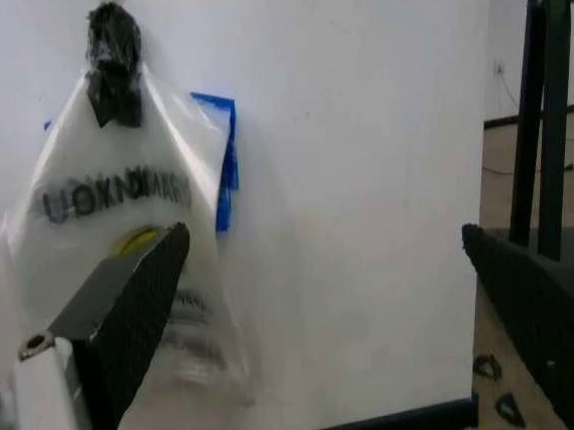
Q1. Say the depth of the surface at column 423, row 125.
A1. 482 millimeters.

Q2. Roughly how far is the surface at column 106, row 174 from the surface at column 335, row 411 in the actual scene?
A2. 471 millimeters.

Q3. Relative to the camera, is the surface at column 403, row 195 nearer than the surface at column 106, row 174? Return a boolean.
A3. False

